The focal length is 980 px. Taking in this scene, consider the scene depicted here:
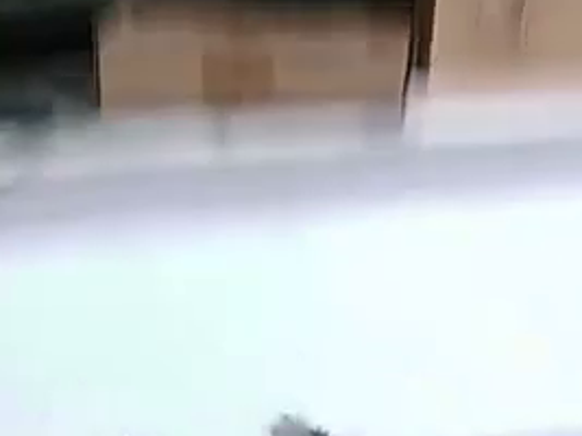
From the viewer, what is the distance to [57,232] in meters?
0.587

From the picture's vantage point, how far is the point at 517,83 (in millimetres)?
621

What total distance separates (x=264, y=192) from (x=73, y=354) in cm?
16.0

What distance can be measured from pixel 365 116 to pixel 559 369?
0.844 ft

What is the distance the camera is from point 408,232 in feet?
2.146

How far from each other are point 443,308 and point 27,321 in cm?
28.1

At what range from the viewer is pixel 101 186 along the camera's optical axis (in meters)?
0.586

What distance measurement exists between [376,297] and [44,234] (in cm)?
22.5

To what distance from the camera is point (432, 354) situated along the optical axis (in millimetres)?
692

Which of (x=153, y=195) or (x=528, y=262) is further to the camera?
(x=528, y=262)

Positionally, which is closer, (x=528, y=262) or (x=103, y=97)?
(x=103, y=97)

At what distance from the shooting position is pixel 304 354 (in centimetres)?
66.5

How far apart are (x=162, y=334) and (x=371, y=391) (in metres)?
0.159

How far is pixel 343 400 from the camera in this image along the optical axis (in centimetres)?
68.7

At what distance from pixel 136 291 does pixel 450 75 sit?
0.756 ft

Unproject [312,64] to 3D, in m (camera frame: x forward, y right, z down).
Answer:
(0.584, 0.012, -0.088)

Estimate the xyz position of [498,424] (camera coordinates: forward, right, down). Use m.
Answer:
(0.719, 0.150, 0.149)

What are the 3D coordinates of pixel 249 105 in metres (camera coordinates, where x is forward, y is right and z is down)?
(0.587, -0.025, -0.066)

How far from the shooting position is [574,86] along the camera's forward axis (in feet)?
2.071

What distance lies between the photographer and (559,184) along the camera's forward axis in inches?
26.42
